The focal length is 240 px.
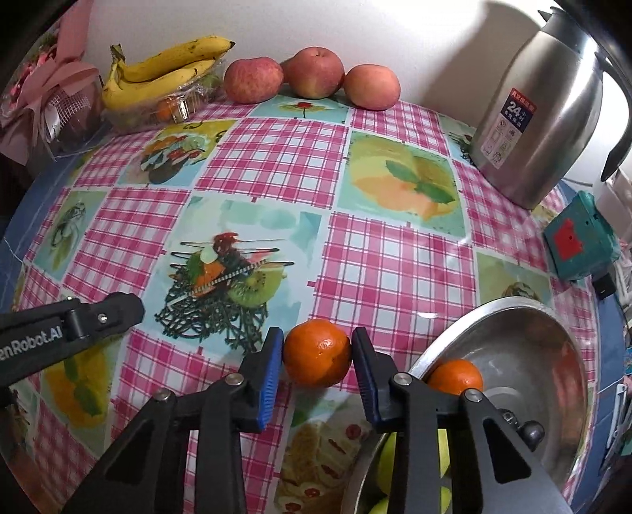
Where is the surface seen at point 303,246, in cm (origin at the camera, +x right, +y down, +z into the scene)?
(-0.8, -1.8, 16.6)

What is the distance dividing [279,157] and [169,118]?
19.3 centimetres

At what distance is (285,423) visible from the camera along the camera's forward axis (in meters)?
0.119

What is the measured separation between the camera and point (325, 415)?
0.400 ft

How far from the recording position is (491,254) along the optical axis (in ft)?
0.560

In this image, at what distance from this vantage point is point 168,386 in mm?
122

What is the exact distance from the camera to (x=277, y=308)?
0.147 meters

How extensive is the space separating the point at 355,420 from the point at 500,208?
0.806 ft

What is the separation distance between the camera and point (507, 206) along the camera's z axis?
0.660 ft

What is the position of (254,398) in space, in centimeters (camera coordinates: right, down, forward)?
(-2.0, 4.2, 7.2)

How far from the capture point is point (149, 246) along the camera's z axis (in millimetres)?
163

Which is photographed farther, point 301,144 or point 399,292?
point 301,144

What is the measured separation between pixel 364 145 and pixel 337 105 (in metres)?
0.098

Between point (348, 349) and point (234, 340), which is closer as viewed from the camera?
point (348, 349)

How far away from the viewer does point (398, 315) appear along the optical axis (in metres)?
0.148

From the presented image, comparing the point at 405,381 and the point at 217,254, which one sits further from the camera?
the point at 217,254

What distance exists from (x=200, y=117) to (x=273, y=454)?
1.168ft

